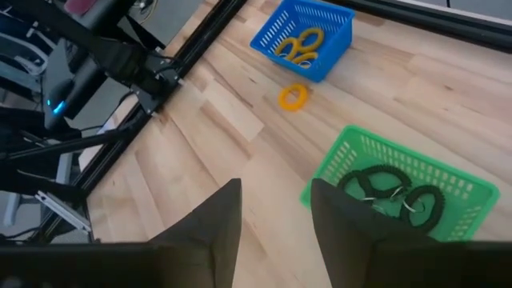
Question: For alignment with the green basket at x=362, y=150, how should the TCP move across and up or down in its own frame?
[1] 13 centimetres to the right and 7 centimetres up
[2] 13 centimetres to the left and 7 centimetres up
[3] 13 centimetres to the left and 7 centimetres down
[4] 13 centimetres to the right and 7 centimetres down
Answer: 4

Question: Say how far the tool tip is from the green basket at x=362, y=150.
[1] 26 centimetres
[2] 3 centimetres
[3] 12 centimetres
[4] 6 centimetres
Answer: 1

